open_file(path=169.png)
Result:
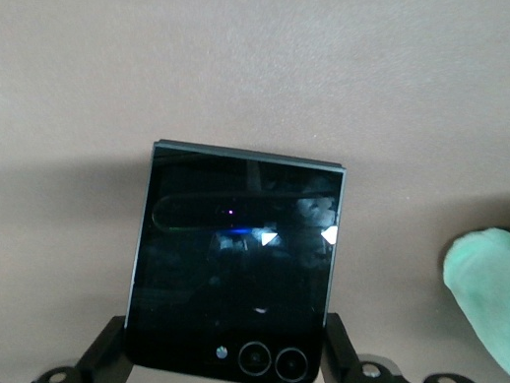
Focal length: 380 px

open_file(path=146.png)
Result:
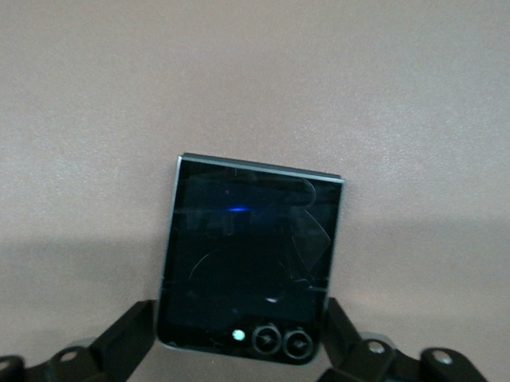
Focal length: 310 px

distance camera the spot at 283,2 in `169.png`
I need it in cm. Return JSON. {"value_cm": 16.6}
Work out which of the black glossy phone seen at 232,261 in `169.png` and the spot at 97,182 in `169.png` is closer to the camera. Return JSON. {"value": "black glossy phone seen at 232,261 in `169.png`"}
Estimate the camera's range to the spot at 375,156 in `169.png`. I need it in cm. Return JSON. {"value_cm": 17.9}
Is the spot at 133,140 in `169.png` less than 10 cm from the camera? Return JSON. {"value": false}
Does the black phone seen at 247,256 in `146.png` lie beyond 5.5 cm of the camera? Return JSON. {"value": true}
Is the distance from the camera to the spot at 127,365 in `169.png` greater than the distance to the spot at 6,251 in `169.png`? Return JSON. {"value": false}
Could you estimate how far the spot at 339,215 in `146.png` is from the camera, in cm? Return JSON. {"value_cm": 13.2}
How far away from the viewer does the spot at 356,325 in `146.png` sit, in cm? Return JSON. {"value_cm": 14.3}
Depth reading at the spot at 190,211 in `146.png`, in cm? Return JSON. {"value_cm": 13.0}
